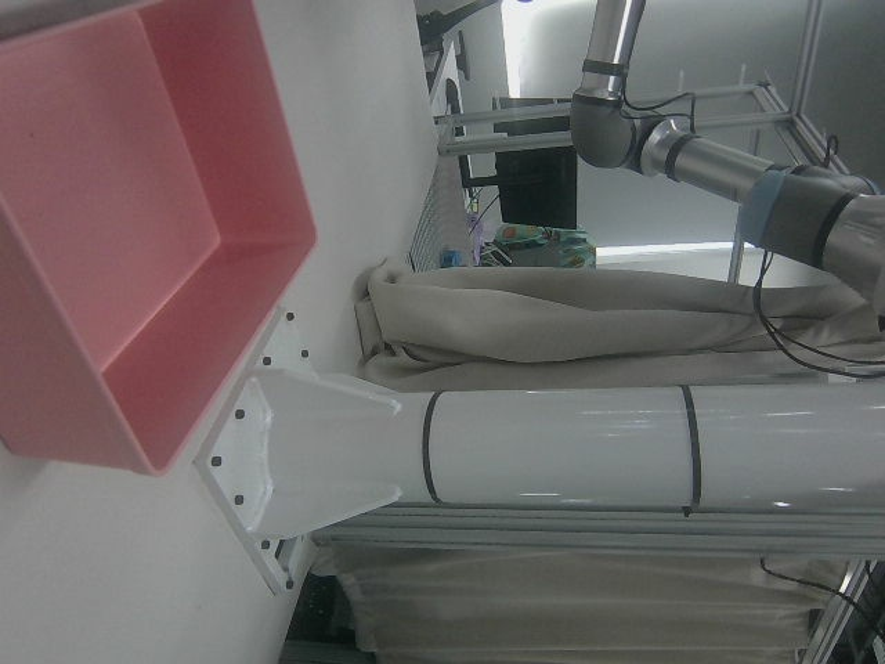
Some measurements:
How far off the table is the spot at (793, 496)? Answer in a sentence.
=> Relative to the table, the height of the spot at (793, 496) is 21.3 in.
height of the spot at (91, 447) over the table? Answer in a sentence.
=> Relative to the table, the height of the spot at (91, 447) is 2.5 in.
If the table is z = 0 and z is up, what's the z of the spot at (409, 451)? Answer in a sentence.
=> The spot at (409, 451) is 6.9 in above the table.
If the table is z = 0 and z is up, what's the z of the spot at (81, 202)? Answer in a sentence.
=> The spot at (81, 202) is 0.0 in above the table.
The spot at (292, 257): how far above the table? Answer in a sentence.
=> The spot at (292, 257) is 3.5 in above the table.
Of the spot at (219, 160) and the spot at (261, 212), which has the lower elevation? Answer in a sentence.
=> Of the spot at (219, 160) and the spot at (261, 212), the spot at (219, 160) is lower.
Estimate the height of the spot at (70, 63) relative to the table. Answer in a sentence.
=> Measured up from the table, the spot at (70, 63) is at 0.0 in.
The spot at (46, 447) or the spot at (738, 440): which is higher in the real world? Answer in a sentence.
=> The one that's higher is the spot at (738, 440).
